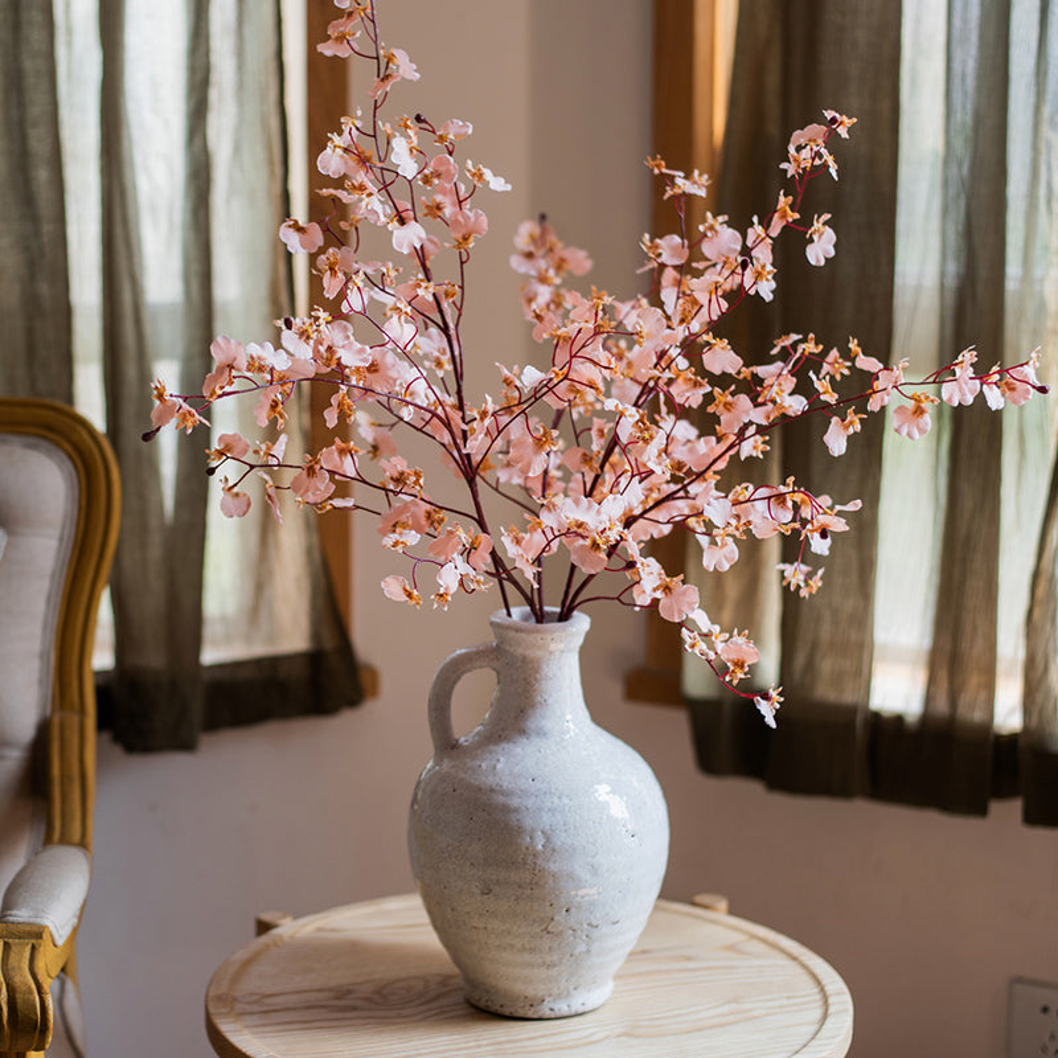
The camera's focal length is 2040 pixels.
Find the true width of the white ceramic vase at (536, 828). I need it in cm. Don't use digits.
twenty centimetres

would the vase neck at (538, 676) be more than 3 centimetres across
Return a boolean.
true

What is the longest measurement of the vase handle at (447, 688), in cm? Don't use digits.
nine centimetres

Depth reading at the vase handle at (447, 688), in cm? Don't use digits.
one hundred sixty centimetres

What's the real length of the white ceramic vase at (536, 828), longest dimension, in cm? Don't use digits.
thirty centimetres

